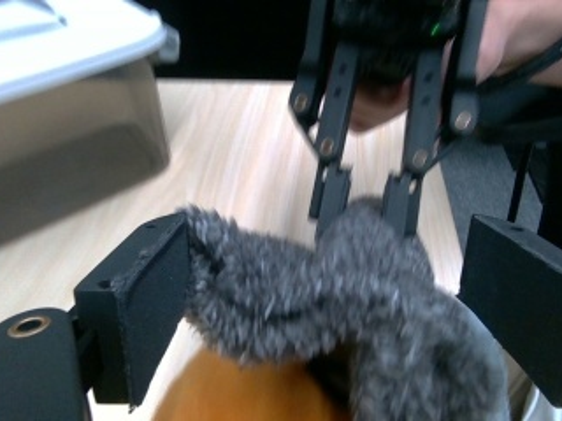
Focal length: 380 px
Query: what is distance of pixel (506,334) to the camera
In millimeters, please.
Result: 83
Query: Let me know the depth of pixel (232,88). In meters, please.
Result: 0.484
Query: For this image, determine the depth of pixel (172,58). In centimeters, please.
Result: 32.7
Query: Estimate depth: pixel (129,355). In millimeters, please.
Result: 68
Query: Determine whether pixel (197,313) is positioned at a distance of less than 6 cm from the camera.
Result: no
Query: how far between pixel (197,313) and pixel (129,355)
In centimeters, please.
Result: 3.7
